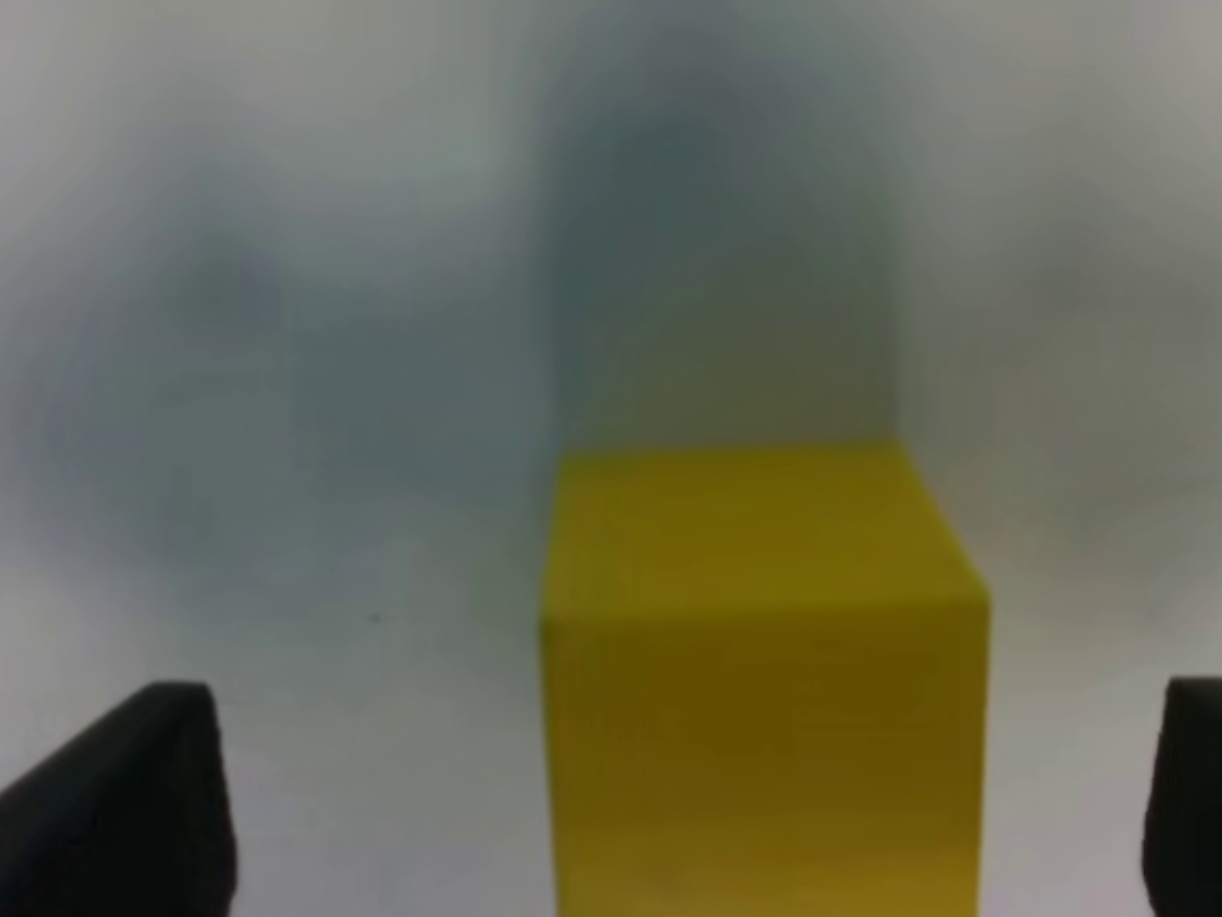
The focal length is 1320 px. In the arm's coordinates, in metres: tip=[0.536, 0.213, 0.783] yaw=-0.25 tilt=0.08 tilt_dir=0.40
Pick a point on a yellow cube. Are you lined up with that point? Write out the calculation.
Yellow cube: at (767, 680)
Going straight down, the gripper lands at: (707, 724)
Offset right in the picture ≈ 0.005 m
Offset up in the picture ≈ 0.009 m
Picture right, in the arm's axes = (cos(yaw), sin(yaw)) = (cos(-0.25), sin(-0.25)) = (0.969, -0.247)
Picture up, in the arm's axes = (-sin(yaw), cos(yaw)) = (0.247, 0.969)
Move = offset right × picture right + offset up × picture up = 0.005 × (0.969, -0.247) + 0.009 × (0.247, 0.969) = (0.007, 0.007) m
Goal = tip + move = (0.536, 0.213) + (0.007, 0.007) = (0.543, 0.220) m
Distance to move = √(0.007² + 0.007²) = 0.010 m
Lined up (within 0.02 m)? 0.010 < 0.02, so yes
